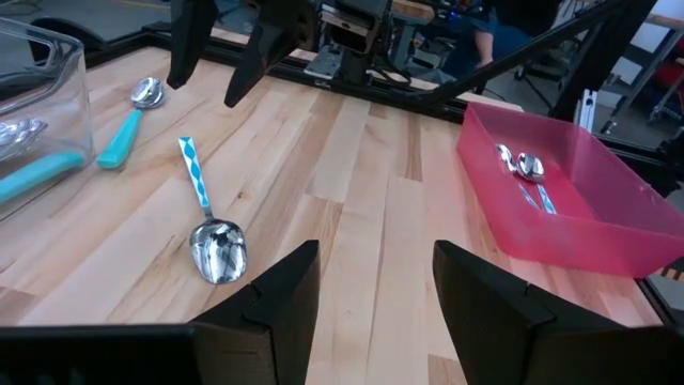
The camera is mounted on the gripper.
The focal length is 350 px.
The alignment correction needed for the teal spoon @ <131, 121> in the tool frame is 25.4 centimeters to the left and 0.2 centimeters up.
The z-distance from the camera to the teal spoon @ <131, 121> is 38.9 centimeters.
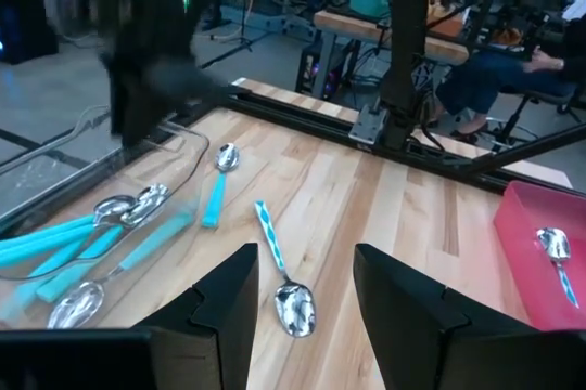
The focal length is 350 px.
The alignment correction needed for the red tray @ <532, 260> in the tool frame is 30.4 centimeters to the right and 16.2 centimeters down.
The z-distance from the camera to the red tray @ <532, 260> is 42.6 centimeters.
